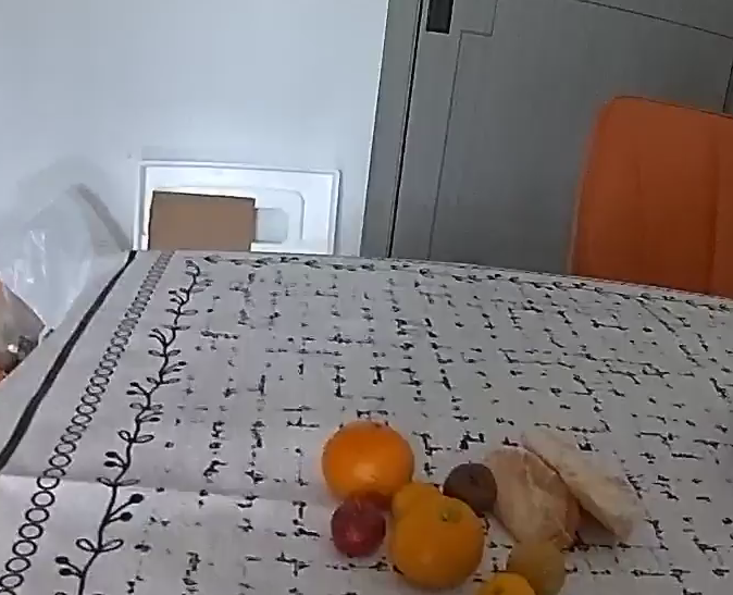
**Question:** Next: the spot at pixel (706,532) or the spot at pixel (604,74), which is closer to the camera? Answer in a sentence.
**Answer:** Looking at the spot at pixel (706,532) and the spot at pixel (604,74), what sits nearer the lens is the spot at pixel (706,532).

**Question:** camera to the spot at pixel (45,289) distance pls
Answer in a sentence.
**Answer:** From the lens, the spot at pixel (45,289) is about 6 feet away.

**Question:** distance from camera to the spot at pixel (642,308)? Answer in a sentence.
**Answer:** The spot at pixel (642,308) appears at a camera distance of 2 feet.

**Question:** Given the spot at pixel (452,444) and the spot at pixel (25,244), return the one farther from the camera. Answer in a sentence.
**Answer:** Of the pair the spot at pixel (452,444) and the spot at pixel (25,244), the one farther out is the spot at pixel (25,244).

